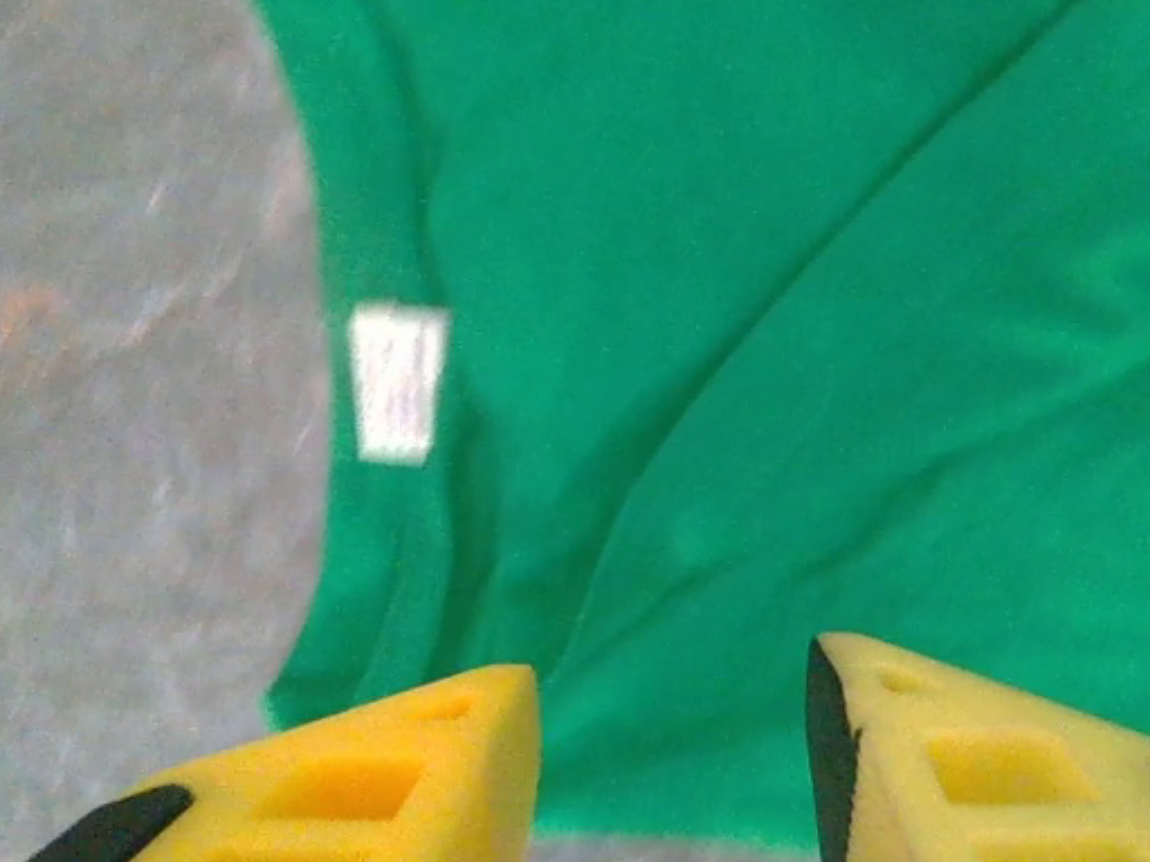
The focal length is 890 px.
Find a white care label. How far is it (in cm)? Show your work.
Position in the image: (396, 342)
Edge pixels: (399, 306), (399, 463)
Span in the image = 463 − 306 = 157 px
Physical span ≈ 3.4 cm
Depth = focal length × physical span ÷ span in the image = 890 × 3.4 ÷ 157 = 19.3 cm
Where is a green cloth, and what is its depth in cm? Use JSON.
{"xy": [886, 191], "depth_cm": 16.6}
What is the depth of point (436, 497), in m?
0.191
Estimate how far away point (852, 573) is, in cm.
17.9
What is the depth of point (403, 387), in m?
0.190
